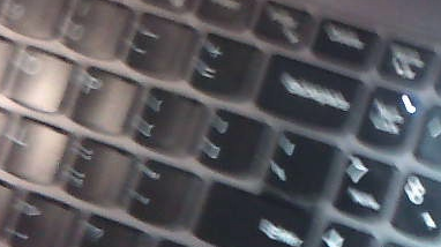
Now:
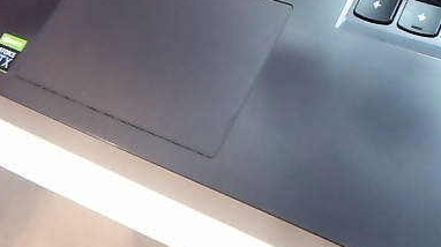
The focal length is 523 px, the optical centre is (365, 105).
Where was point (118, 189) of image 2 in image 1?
out of view
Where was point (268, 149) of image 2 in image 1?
out of view
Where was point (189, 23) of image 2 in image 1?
out of view
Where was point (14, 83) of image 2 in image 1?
out of view
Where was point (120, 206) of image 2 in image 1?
out of view
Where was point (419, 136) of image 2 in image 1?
out of view
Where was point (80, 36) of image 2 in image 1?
out of view
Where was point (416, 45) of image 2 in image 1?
out of view
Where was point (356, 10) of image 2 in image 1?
out of view
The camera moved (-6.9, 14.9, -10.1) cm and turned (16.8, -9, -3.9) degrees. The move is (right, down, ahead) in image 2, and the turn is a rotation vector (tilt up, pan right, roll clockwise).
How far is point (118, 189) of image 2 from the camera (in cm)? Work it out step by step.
Match in image 1: out of view, so can't triangulate
Estimated depth ≈ 23.8 cm
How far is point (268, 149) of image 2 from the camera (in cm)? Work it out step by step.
Match in image 1: out of view, so can't triangulate
Estimated depth ≈ 21.1 cm
